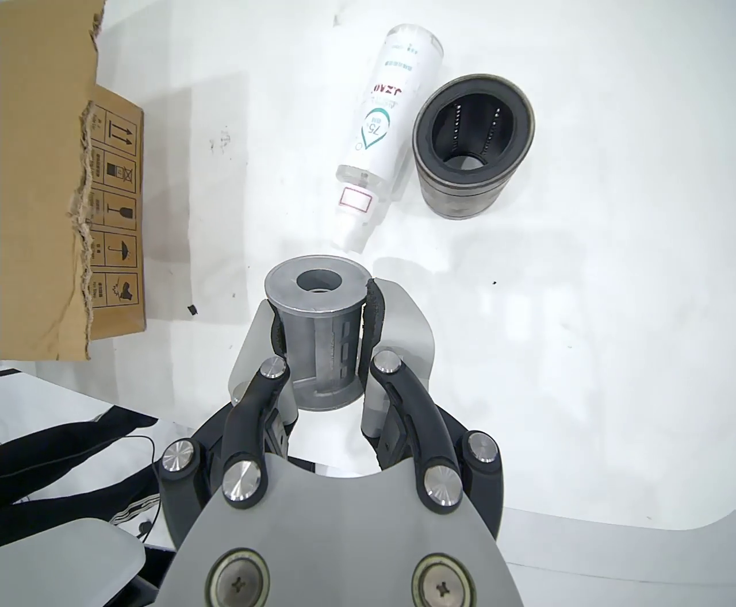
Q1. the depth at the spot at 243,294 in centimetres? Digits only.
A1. 24.4

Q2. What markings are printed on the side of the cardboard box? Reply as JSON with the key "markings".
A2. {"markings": "a row of dark handling symbols in boxes, including arrows, a glass and an umbrella"}

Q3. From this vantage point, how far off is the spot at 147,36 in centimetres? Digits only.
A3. 26.2

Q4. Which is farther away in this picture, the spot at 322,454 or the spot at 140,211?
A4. spot at 140,211

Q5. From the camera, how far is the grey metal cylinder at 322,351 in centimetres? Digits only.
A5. 11.4

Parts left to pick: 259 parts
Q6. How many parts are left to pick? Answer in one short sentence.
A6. There are 259 parts left to pick.

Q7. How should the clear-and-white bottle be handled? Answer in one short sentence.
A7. Grip it gently around the body so that it isn't squeezed or its nozzle pressed.

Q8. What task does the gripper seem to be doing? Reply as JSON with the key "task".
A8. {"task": "gripping a grey cylindrical part on a white table"}

